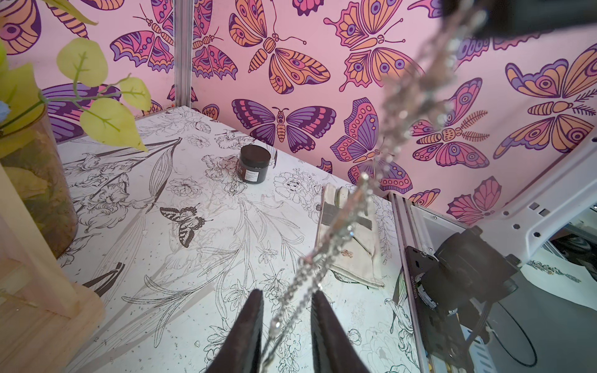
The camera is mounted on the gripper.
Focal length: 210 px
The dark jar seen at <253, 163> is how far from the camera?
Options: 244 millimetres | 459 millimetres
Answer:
459 millimetres
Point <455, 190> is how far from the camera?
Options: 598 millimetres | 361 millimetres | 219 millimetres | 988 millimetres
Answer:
598 millimetres
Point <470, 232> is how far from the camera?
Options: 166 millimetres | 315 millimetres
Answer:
315 millimetres
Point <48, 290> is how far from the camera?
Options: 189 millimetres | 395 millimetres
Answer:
189 millimetres
